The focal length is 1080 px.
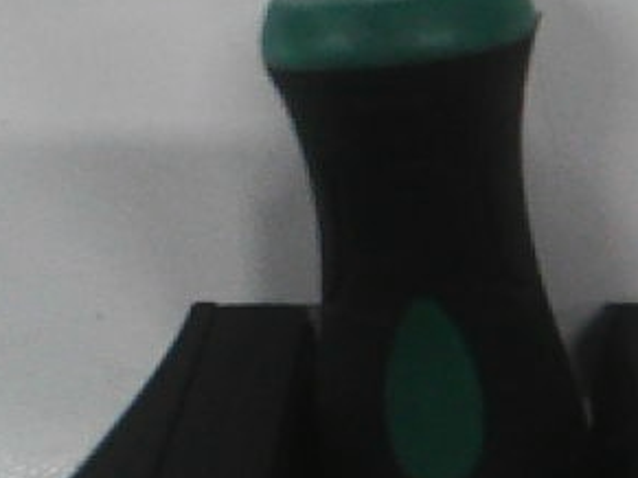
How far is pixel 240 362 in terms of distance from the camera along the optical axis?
100mm

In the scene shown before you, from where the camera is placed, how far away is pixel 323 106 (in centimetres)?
9.5

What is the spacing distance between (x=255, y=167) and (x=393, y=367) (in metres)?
0.031

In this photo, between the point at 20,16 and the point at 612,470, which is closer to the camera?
the point at 612,470

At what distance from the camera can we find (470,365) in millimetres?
98

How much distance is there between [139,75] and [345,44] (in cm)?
3.9

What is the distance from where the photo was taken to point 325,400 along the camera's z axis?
0.335 feet

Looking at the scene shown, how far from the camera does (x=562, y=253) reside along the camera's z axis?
0.118m

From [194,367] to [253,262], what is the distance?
0.025 metres

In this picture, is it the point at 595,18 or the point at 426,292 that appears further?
the point at 595,18

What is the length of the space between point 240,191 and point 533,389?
0.041m

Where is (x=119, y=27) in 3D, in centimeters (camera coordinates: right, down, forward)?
(-2.2, -2.3, 12.1)

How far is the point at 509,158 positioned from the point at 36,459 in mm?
74

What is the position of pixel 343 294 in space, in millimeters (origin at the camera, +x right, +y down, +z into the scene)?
(2, 5, 101)

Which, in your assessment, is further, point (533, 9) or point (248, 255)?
point (248, 255)

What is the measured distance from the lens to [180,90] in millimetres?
121

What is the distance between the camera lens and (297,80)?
9.5 centimetres

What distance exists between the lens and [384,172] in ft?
0.313

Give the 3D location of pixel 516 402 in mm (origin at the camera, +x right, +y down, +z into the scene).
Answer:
(18, 15, 98)

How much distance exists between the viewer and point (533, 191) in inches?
4.61
